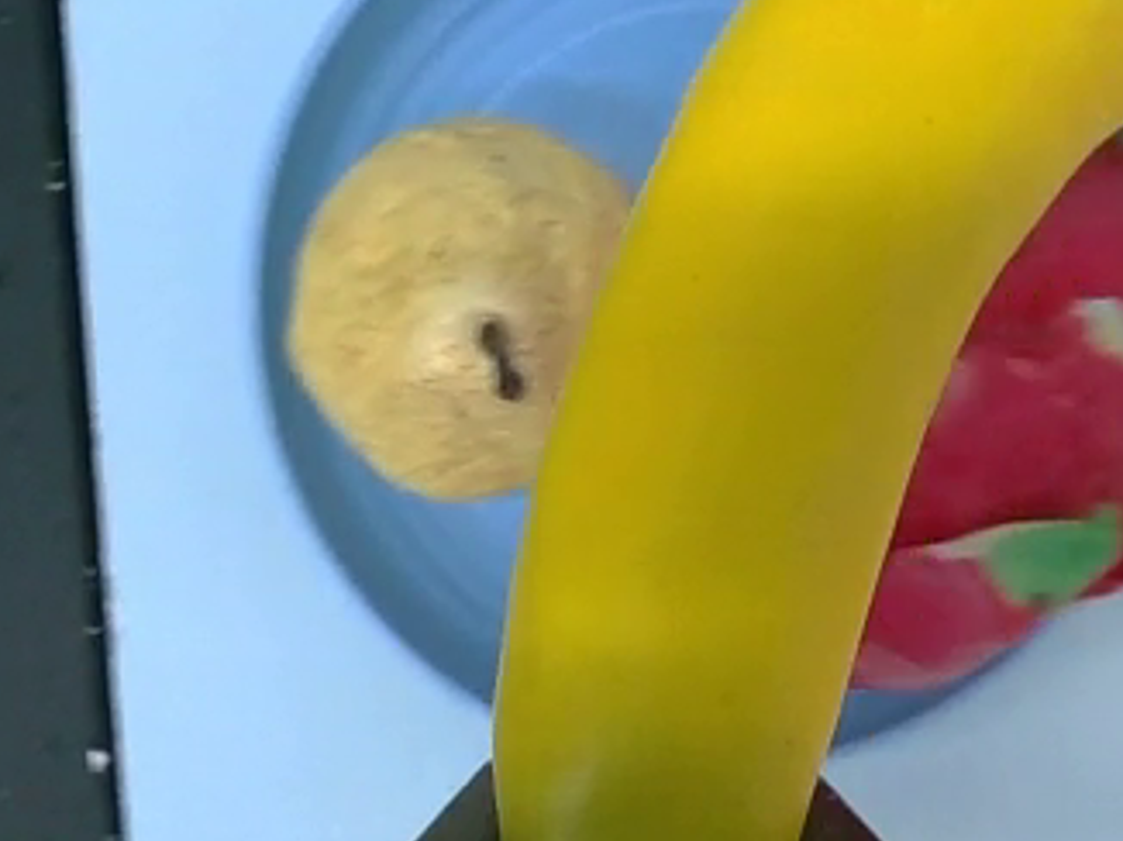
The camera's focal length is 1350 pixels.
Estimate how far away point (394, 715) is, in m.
0.327
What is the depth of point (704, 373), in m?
0.097
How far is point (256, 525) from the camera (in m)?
0.317
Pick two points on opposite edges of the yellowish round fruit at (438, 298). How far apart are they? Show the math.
Real span ≈ 6.8 cm
Edge pixels: (375, 471), (505, 119)
Span in pixels = √((505 - 375)² + (471 - 119)²) = 375 px
